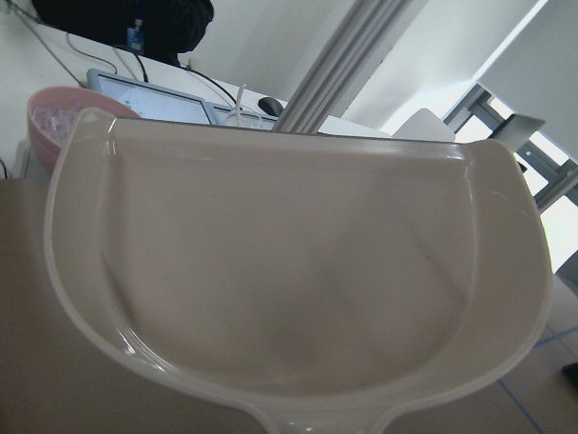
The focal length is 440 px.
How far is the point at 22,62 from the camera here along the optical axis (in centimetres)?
87.1

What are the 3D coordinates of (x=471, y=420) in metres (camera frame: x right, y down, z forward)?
(0.270, 0.302, 0.652)

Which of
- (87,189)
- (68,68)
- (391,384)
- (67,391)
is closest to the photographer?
(391,384)

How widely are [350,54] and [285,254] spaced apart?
466 mm

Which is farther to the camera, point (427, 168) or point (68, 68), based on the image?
point (68, 68)

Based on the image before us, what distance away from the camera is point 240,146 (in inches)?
10.02

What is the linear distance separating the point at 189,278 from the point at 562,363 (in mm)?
961

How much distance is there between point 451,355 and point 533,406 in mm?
684

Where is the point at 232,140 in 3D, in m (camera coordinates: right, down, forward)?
(-0.032, -0.044, 0.255)

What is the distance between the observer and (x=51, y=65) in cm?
91.5

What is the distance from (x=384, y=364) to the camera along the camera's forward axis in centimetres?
21.4

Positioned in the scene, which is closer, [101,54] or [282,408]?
[282,408]

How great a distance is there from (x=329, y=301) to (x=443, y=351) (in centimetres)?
6.1

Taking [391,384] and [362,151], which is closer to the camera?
[391,384]

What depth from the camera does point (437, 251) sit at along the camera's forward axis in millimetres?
250

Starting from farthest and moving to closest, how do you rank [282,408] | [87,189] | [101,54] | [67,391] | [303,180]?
1. [101,54]
2. [67,391]
3. [303,180]
4. [87,189]
5. [282,408]

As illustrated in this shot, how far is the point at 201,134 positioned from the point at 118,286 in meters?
0.096

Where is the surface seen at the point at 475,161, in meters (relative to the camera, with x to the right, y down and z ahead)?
(0.114, -0.034, 0.272)

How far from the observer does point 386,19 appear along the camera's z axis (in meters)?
0.584

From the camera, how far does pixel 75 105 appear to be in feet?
2.516

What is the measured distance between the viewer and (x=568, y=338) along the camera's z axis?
3.342 ft

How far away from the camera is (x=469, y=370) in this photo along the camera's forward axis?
0.603 feet
